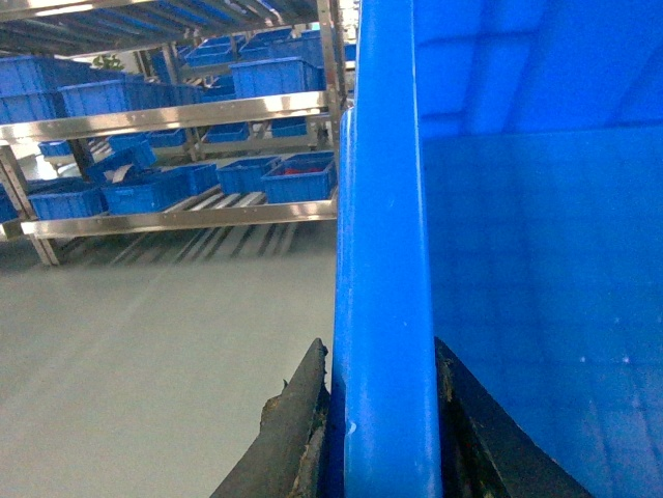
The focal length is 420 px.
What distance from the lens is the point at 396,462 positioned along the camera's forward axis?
66 millimetres

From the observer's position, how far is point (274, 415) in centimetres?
7.3

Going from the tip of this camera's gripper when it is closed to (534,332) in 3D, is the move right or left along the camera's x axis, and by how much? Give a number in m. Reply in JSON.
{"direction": "right", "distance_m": 0.098}

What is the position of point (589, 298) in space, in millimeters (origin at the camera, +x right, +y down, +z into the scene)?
(140, 23, 234)

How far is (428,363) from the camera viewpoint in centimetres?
7.3

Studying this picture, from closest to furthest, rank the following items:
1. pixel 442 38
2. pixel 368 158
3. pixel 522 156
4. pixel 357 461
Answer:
pixel 357 461, pixel 368 158, pixel 442 38, pixel 522 156

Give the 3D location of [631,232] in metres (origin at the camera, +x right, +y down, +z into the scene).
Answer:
(0.172, -0.015, 0.245)

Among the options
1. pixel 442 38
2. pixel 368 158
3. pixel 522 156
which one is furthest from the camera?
pixel 522 156

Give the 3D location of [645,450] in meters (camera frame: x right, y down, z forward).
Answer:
(0.153, 0.096, 0.208)

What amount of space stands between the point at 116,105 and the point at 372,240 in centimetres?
220.0

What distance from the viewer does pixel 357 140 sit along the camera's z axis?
93mm

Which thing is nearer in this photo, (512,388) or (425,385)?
(425,385)

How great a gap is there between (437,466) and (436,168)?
0.232 metres

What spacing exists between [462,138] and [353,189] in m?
0.215

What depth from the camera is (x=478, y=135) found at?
0.277m

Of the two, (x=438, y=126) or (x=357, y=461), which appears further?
(x=438, y=126)

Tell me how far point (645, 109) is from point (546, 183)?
0.076m

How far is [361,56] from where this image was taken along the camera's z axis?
0.107 metres

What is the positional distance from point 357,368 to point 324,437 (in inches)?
0.60

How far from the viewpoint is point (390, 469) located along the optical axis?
0.066m

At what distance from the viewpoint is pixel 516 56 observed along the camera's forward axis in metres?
0.225

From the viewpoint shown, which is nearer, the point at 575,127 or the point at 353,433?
the point at 353,433

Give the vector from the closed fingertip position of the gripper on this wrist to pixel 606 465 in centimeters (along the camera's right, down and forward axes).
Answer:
(12.2, 7.9, 10.4)

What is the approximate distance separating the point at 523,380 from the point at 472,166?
13.5cm

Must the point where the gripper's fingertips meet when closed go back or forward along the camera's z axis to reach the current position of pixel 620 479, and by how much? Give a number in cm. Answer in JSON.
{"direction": "forward", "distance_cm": 10.0}

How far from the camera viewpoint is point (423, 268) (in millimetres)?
78

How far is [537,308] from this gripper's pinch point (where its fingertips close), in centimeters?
16.9
